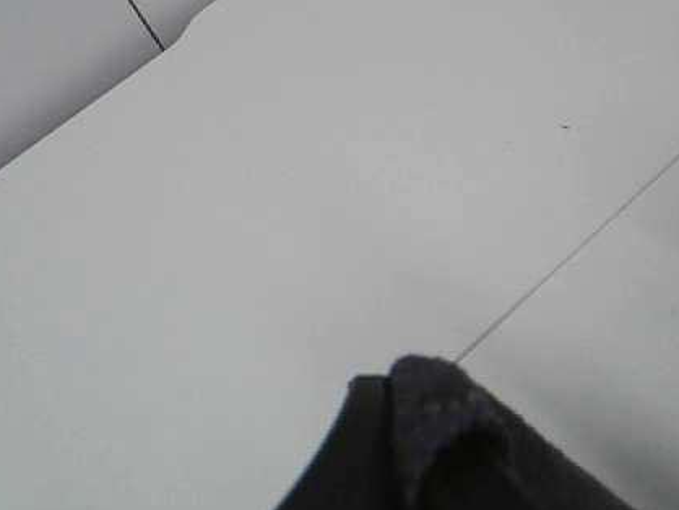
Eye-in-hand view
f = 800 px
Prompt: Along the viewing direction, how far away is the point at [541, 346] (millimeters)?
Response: 567 millimeters, roughly.

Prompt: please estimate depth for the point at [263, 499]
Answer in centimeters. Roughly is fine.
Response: The camera is 58 centimeters from the point at [263, 499].

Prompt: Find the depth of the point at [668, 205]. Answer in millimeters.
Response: Its depth is about 595 millimeters.

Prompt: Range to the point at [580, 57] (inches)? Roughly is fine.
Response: The point at [580, 57] sits about 28 inches away.

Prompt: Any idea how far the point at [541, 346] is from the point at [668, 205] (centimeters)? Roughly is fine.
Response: That's roughly 15 centimeters.

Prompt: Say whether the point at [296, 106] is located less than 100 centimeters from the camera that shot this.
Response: yep

